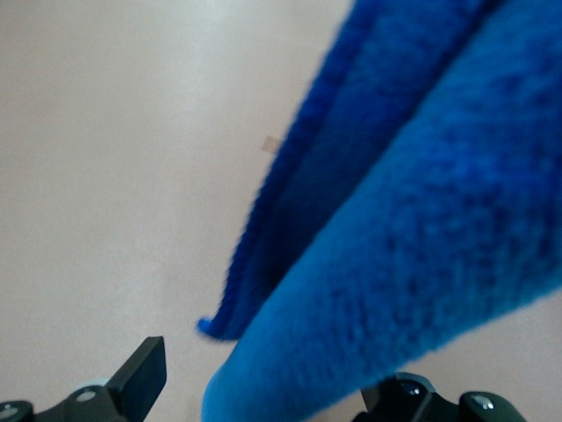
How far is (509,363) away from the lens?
35.8 cm

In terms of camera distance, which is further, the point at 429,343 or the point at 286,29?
the point at 286,29

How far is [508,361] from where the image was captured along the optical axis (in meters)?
0.359

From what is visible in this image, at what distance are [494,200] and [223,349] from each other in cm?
27.2

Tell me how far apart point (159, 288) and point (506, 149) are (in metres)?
0.299

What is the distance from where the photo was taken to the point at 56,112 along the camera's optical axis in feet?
1.277

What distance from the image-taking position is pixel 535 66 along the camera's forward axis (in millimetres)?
62

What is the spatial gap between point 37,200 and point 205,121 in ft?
0.685

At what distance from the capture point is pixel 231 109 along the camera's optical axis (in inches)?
18.36

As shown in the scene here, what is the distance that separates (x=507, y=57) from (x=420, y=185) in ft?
0.093

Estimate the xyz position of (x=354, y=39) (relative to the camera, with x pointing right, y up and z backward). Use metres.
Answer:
(0.015, 0.037, -0.072)

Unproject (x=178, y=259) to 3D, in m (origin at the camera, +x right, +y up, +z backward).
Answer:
(-0.101, -0.043, -0.328)

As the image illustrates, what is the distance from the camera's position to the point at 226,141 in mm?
431

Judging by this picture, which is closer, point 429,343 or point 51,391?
point 429,343

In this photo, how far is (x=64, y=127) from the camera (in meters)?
0.379

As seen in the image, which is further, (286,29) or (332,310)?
(286,29)

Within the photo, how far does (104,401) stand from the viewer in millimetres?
103

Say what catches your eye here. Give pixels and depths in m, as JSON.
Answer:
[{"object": "towel", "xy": [413, 202], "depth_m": 0.074}]
